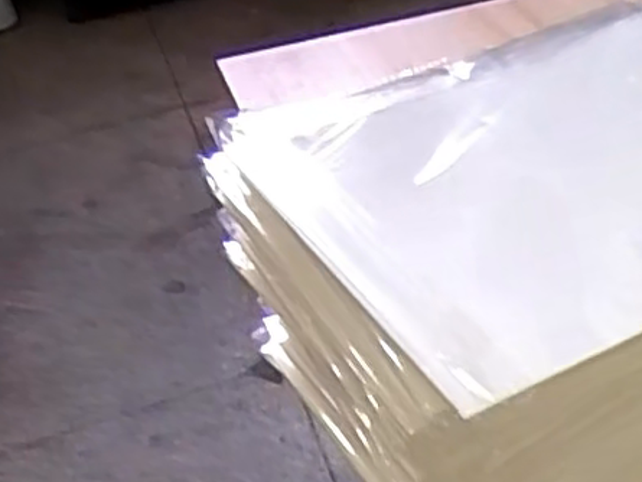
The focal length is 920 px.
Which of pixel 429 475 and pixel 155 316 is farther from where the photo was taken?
pixel 155 316

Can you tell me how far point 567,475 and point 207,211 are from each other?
151.6 cm

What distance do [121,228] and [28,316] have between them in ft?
0.82

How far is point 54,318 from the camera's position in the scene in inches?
71.84

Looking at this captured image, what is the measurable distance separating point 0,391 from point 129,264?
32.7cm

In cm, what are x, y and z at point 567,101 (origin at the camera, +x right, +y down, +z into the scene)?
(15.1, -8.6, 55.5)

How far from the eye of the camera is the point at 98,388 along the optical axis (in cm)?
165.6

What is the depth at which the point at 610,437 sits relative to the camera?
439 millimetres

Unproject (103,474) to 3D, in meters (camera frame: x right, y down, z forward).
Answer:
(-0.348, 0.379, 1.530)

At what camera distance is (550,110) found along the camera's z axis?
0.56m

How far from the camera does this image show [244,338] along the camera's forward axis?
168.9 centimetres

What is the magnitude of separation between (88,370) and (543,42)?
1.30 metres

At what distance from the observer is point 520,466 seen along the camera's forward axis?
421mm

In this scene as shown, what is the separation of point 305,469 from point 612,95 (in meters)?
1.06

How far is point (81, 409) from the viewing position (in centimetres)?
162.2

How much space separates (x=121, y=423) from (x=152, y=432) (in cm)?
5.9

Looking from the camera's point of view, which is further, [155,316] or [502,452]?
[155,316]

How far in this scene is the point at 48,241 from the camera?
193.9 centimetres

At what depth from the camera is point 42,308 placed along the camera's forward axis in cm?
184.4

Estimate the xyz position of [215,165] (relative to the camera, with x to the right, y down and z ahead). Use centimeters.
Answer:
(-5.5, -4.0, 51.2)
